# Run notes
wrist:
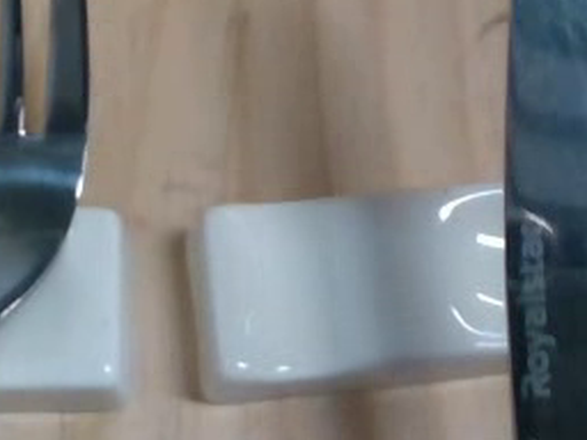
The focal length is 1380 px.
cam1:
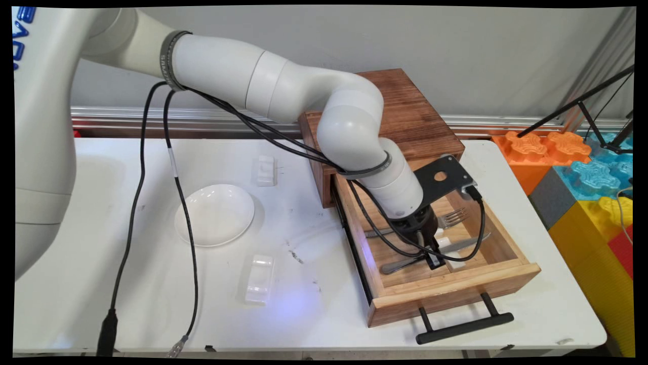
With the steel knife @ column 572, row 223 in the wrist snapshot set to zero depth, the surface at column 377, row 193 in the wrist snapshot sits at 7 cm.
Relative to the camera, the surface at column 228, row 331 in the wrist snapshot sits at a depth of 23 cm.
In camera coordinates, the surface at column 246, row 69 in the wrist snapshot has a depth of 26 cm.
